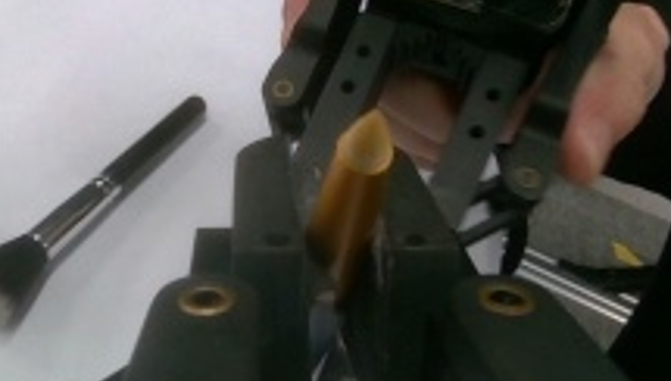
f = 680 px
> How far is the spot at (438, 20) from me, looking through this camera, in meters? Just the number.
0.162
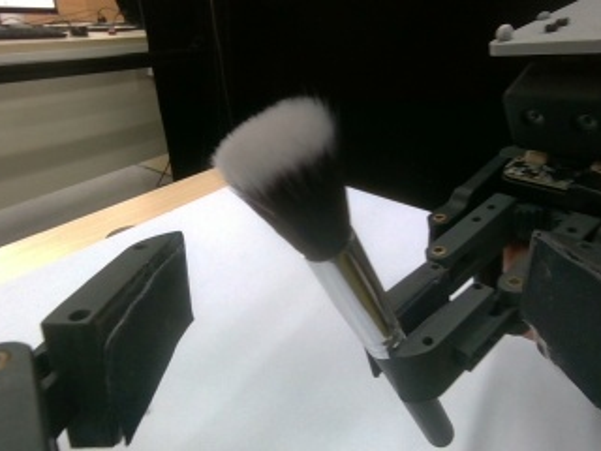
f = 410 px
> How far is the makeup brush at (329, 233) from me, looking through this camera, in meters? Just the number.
0.087
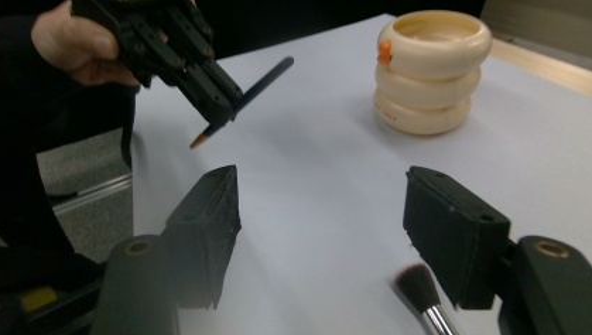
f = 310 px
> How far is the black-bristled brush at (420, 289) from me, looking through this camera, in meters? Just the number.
0.197
